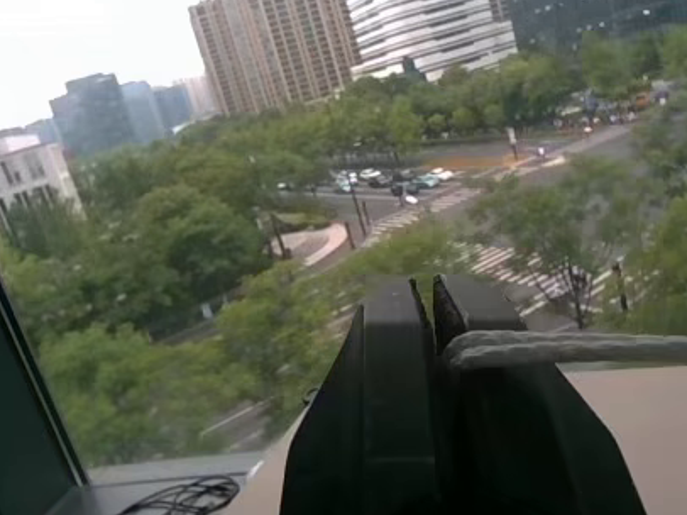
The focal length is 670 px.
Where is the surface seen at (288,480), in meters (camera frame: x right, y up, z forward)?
(-0.005, -0.021, 0.065)

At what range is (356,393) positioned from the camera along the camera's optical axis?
68mm

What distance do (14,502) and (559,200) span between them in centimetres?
109.7

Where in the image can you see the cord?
[669,351]

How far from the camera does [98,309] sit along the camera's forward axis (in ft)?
4.03

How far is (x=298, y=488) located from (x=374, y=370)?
0.01 m

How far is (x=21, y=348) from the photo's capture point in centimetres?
129.8

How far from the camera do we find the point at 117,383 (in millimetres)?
1260

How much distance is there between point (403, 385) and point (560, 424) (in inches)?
0.62

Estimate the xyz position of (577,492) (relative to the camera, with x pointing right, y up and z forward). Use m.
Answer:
(0.021, -0.021, 0.060)

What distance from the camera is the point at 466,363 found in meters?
0.07

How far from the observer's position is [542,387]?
0.07 metres

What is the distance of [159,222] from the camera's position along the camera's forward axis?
1.11 meters

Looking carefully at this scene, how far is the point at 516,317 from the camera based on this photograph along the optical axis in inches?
3.08

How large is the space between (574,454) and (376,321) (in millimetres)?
26
